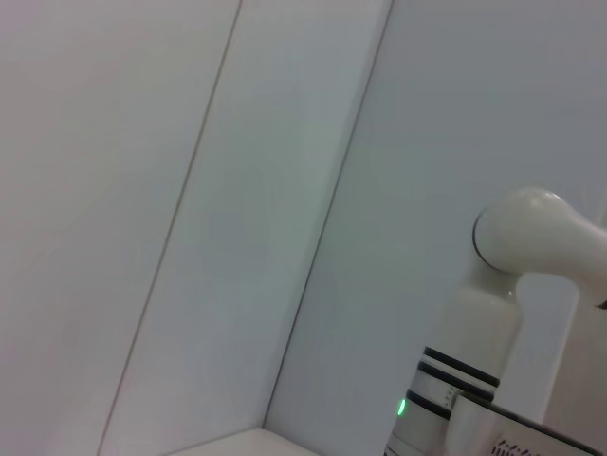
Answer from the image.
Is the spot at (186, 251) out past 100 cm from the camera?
No
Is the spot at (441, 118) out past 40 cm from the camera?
Yes
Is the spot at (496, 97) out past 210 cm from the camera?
No
